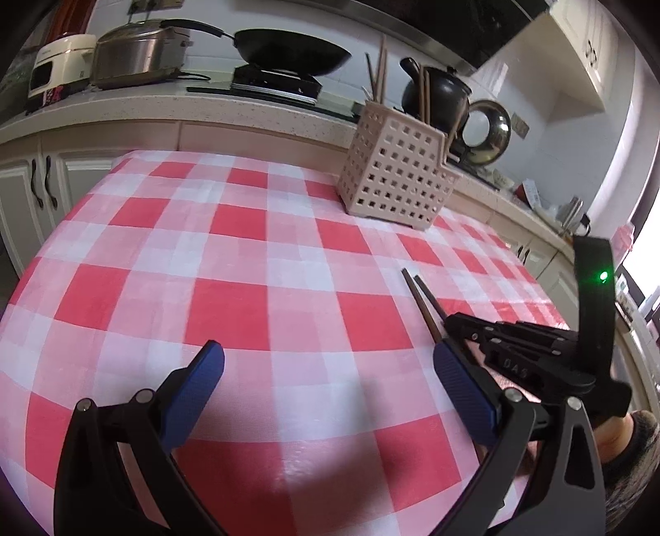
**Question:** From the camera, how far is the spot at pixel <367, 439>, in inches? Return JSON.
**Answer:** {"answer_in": 5}

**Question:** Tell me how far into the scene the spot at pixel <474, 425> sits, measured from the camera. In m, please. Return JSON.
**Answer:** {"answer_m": 0.07}

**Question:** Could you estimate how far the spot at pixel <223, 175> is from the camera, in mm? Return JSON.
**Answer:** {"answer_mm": 309}

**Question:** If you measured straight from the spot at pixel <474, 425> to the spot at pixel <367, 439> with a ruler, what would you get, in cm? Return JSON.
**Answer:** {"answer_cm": 8}

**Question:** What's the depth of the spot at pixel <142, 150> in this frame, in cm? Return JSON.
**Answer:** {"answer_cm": 31}

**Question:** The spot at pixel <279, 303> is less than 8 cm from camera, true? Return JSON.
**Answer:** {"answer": false}

